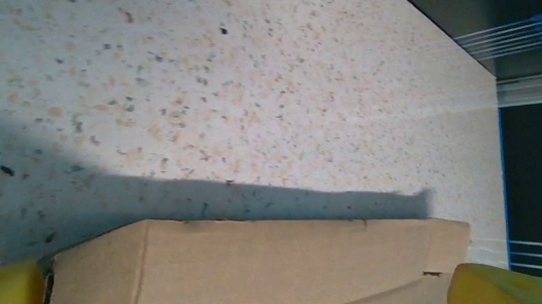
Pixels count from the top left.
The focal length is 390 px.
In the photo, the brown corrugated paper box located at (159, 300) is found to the left of the gripper.
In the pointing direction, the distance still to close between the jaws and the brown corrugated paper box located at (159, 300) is 2.6 centimeters.
